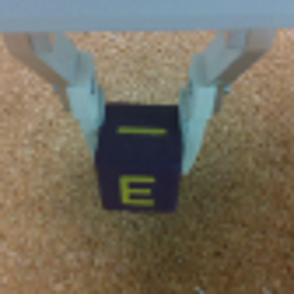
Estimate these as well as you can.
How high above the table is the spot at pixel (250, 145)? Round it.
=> 0 centimeters
